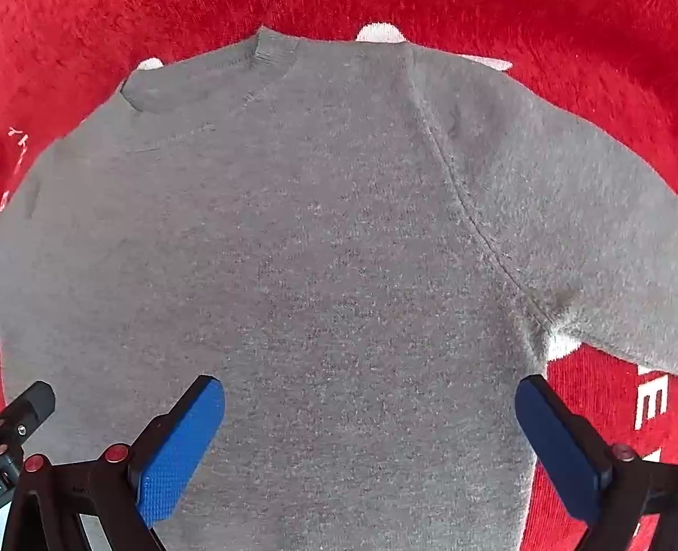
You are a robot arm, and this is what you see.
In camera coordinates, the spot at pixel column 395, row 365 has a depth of 6.5 in.
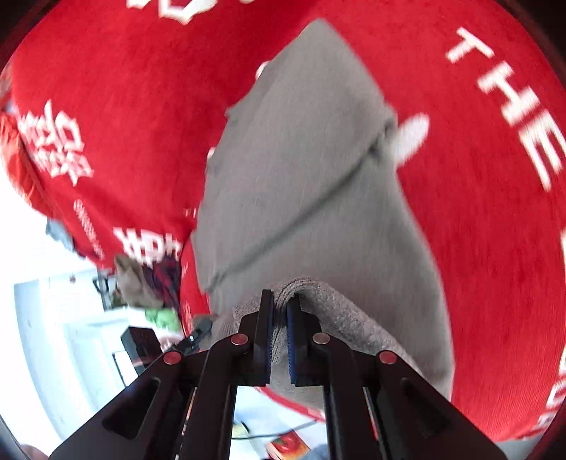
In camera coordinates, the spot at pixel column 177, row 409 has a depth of 1.8 in.
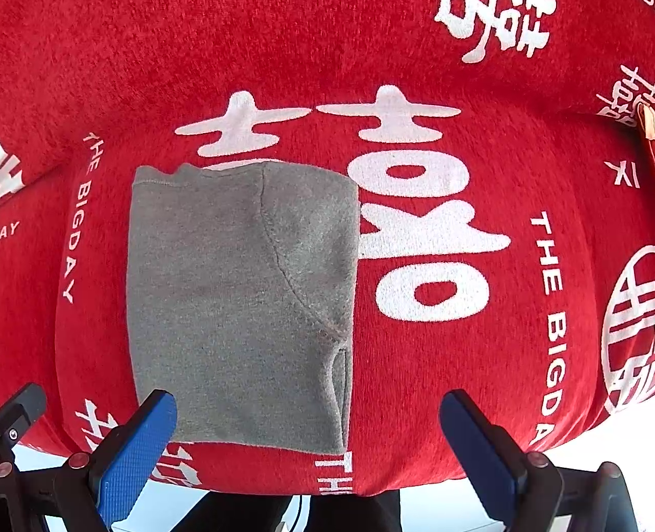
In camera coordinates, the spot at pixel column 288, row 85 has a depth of 13.9 in.
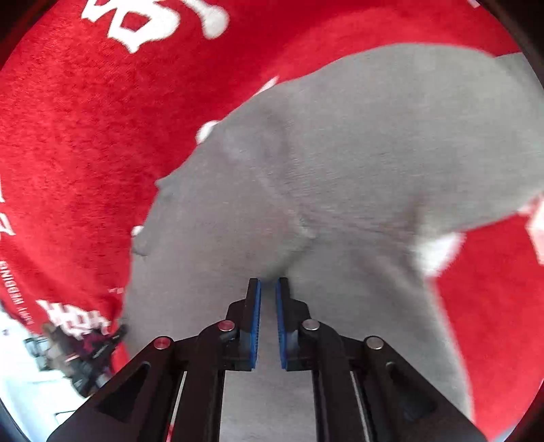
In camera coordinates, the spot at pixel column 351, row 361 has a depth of 2.5 in.
